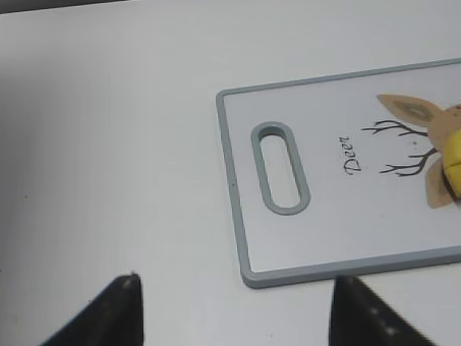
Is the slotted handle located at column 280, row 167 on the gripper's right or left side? The lateral correction needed for the slotted handle located at column 280, row 167 is to the right.
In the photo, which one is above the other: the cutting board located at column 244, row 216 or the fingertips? The cutting board located at column 244, row 216 appears above the fingertips in the photo.
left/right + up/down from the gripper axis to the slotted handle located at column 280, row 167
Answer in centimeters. In the gripper frame, pointing the fingers straight at the slotted handle located at column 280, row 167 calls for a shift of 4 cm right and 8 cm down.
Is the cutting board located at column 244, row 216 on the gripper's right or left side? The lateral correction needed for the cutting board located at column 244, row 216 is to the right.
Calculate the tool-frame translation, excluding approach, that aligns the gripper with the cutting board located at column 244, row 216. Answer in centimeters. The in-plane displacement from the gripper axis to the cutting board located at column 244, row 216 amounts to 1 cm right and 10 cm down.
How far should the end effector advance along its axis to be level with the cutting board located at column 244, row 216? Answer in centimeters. In the pointing direction, the distance still to close between the jaws and the cutting board located at column 244, row 216 is 28 cm.
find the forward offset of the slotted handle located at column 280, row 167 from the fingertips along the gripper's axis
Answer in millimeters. The gripper's remaining advance to be level with the slotted handle located at column 280, row 167 is 326 mm.
